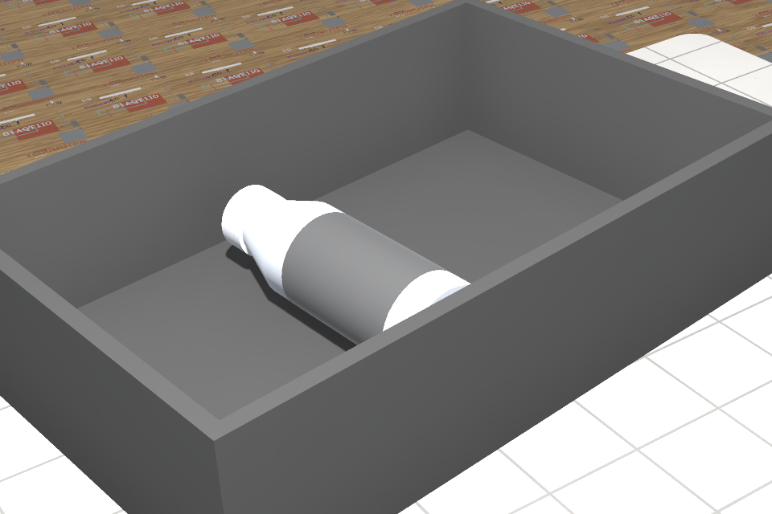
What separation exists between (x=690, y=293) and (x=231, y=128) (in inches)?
8.54

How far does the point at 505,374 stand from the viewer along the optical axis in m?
0.507

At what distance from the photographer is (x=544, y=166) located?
2.301 feet

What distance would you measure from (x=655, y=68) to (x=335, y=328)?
0.631 feet

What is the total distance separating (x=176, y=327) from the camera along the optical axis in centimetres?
59.4

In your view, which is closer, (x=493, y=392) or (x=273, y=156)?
(x=493, y=392)

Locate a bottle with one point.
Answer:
[334,263]

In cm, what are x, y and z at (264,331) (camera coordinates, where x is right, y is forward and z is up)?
(-5.1, 58.9, -3.2)

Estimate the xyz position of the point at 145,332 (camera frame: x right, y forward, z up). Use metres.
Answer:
(-0.103, 0.592, -0.032)

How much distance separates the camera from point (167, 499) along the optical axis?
1.526ft

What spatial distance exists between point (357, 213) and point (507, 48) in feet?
0.372

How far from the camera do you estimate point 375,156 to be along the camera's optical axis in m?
0.699

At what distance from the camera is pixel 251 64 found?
2575mm

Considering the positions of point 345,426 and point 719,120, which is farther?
point 719,120

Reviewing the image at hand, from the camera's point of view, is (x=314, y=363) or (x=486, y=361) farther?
(x=314, y=363)

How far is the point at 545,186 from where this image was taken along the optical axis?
0.684 meters

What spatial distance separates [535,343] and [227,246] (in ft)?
0.630

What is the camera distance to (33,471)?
20.60 inches
